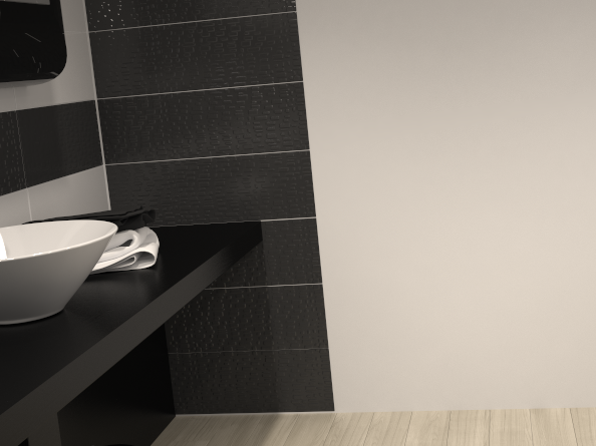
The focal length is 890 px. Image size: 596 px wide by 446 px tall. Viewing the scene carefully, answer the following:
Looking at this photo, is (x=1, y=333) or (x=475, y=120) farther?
(x=475, y=120)

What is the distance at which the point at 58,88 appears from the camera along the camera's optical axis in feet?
11.4

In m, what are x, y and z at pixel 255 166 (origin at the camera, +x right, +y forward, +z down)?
(-0.17, 3.68, -0.23)

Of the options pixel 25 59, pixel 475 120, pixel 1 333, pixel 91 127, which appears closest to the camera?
pixel 1 333

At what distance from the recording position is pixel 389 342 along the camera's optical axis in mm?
3706

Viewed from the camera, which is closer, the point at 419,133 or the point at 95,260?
the point at 95,260

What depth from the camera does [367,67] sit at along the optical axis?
11.5 feet

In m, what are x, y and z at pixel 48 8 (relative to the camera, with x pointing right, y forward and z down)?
(-0.80, 2.89, -0.69)

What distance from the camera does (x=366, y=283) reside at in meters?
3.68

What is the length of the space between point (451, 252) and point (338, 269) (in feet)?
1.54

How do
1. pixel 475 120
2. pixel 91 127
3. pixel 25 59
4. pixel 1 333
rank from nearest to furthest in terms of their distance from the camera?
pixel 1 333
pixel 25 59
pixel 475 120
pixel 91 127

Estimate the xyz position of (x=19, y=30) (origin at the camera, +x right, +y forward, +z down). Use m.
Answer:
(-0.85, 2.73, -0.59)

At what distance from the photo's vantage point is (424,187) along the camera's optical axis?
3549 mm

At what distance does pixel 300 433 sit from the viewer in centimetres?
365

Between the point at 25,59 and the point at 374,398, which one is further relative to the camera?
the point at 374,398

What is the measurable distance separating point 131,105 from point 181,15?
1.42 ft

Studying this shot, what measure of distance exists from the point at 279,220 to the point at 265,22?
814 mm

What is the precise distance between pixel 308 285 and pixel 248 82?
0.87 m

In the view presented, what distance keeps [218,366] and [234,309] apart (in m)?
0.27

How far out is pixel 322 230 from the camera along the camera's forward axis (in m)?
3.67

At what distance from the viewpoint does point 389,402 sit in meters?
3.76

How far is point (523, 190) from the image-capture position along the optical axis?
3466mm

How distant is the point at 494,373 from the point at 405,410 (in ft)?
1.33
